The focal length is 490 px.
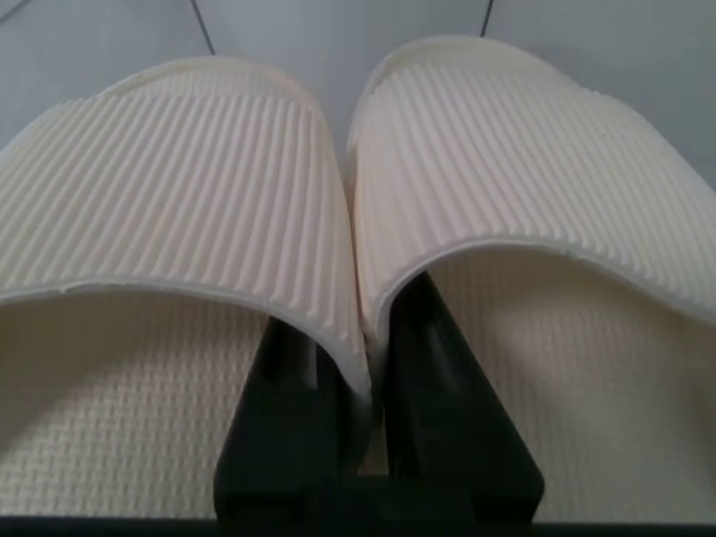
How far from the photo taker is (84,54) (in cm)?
90.7

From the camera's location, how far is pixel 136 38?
3.004 ft

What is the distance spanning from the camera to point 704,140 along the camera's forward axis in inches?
13.72

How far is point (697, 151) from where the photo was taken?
0.348 m
